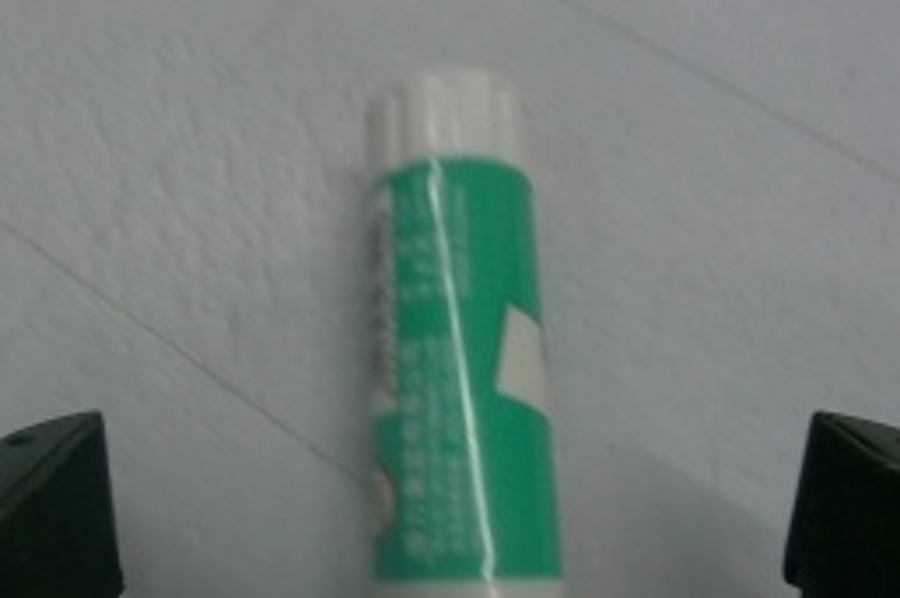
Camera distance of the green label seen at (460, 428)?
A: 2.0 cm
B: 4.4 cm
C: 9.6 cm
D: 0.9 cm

C: 9.6 cm

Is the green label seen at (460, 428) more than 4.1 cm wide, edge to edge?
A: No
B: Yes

A: No

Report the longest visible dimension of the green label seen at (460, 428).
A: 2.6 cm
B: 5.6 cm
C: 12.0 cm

B: 5.6 cm

